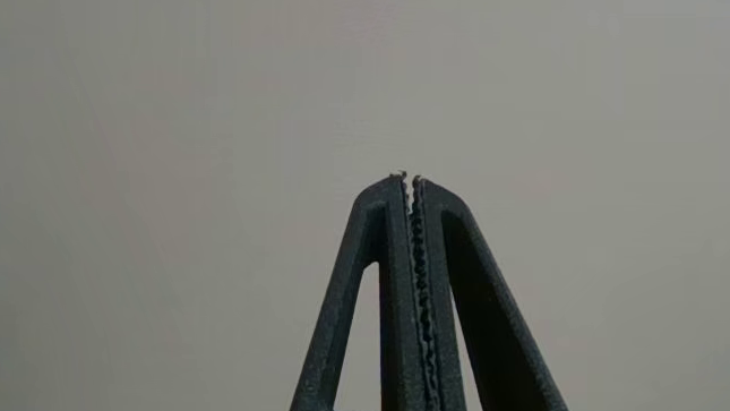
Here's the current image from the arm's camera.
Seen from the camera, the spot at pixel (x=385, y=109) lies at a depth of 19 in.
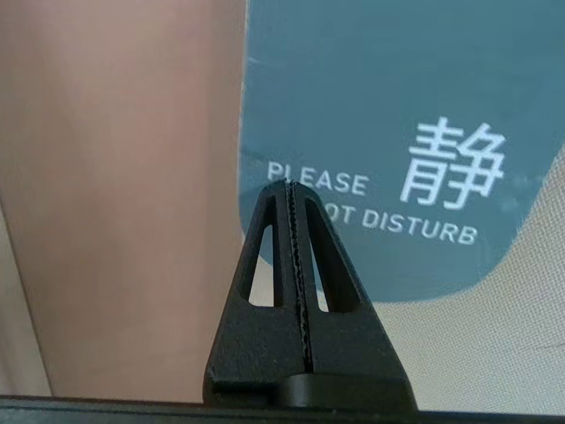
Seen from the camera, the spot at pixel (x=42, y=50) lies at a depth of 11 in.
